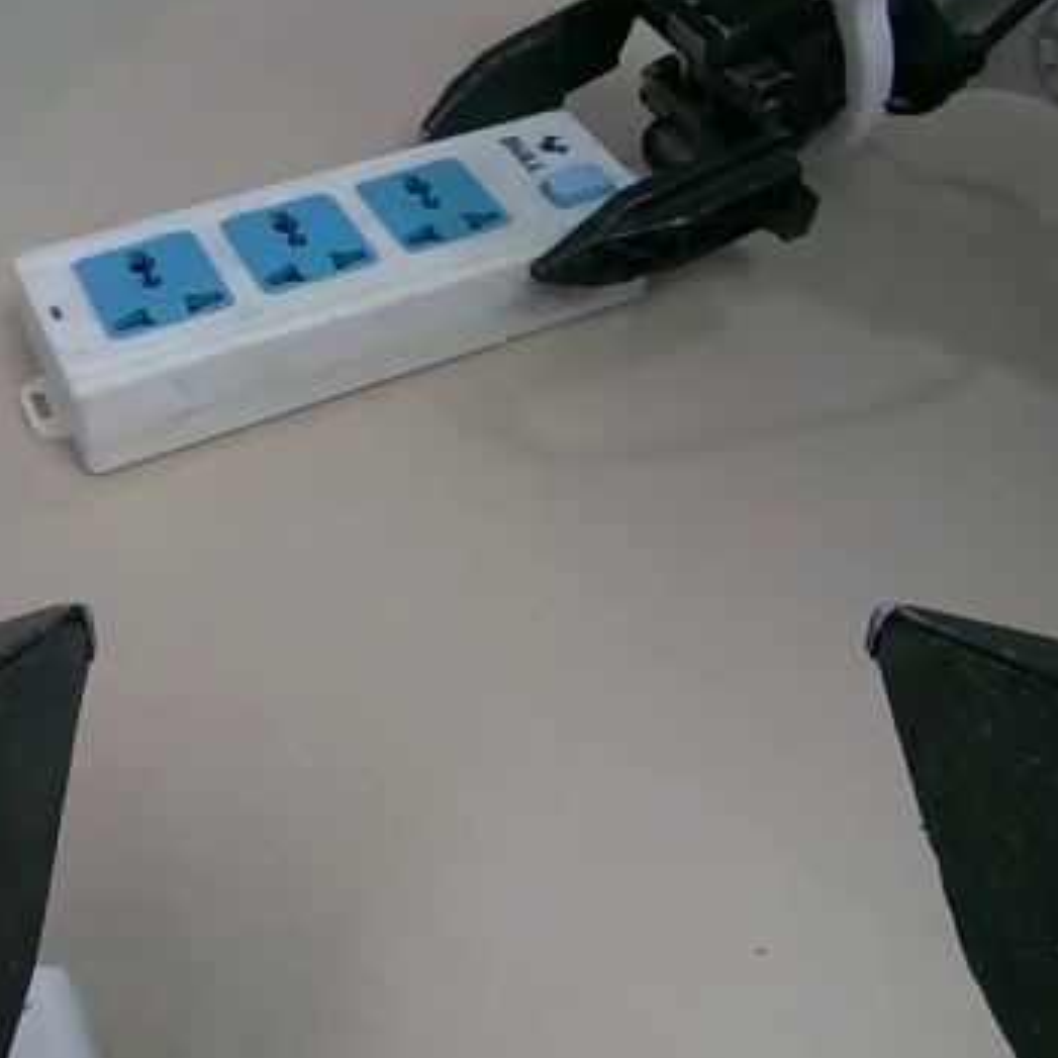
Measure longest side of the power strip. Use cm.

Maybe 15.7 cm.

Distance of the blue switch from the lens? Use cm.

Somewhere near 33.8 cm.

